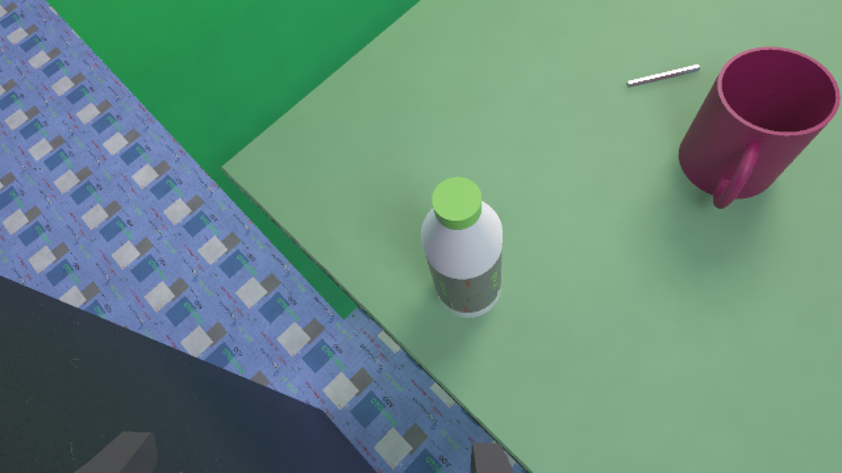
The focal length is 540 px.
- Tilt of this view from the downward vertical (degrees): 26
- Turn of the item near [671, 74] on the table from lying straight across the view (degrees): 11
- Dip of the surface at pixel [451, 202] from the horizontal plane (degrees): 0
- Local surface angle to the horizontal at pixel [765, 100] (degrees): 90
